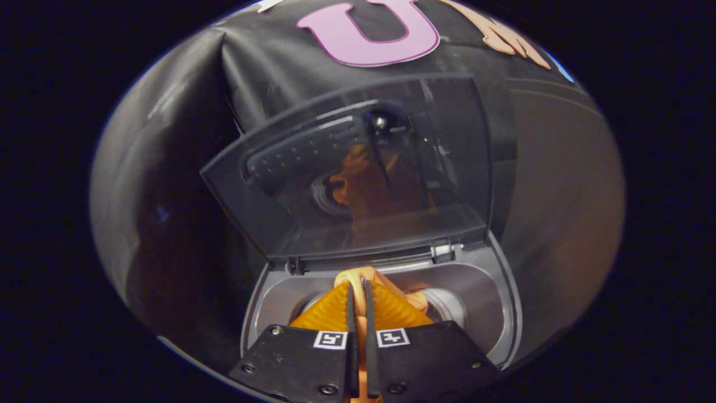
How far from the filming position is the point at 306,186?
20.0cm

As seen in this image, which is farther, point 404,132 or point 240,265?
point 240,265

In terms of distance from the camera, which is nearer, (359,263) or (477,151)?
(477,151)

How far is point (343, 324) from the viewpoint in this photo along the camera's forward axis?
0.262 feet

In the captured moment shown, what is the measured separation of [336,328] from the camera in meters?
0.075

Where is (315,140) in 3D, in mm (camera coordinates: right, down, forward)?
(-47, -78, 166)

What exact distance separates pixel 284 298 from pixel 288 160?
24.8cm

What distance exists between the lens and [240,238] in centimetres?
34.9

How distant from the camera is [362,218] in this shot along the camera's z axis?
22.6 cm

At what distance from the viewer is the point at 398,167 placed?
182 mm

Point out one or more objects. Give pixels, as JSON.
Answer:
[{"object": "transparent lid", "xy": [358, 173]}, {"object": "washing machine", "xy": [503, 313]}]

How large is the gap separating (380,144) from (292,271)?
0.825 feet

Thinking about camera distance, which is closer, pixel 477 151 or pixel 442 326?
pixel 442 326

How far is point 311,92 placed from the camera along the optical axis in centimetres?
32.0

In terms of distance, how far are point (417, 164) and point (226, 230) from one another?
403 mm

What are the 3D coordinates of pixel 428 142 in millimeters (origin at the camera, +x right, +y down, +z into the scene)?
(64, -75, 161)

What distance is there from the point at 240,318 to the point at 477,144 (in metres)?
0.564

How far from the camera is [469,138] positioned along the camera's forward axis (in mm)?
150
